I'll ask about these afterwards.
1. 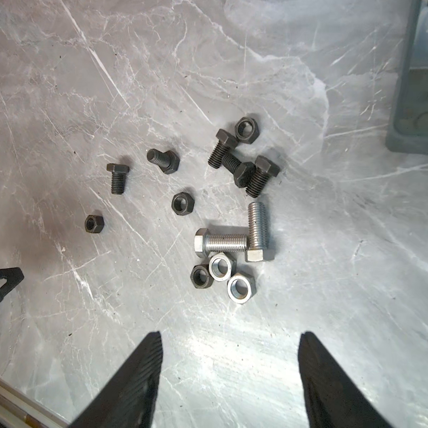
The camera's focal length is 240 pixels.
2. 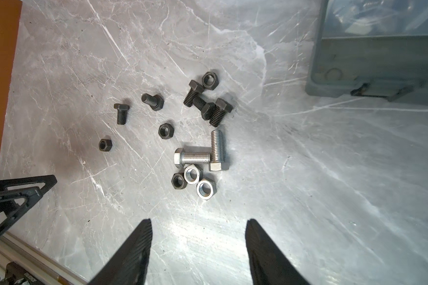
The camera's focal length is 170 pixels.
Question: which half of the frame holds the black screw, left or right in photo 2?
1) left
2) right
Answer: 1

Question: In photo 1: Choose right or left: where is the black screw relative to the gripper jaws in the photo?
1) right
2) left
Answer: 2

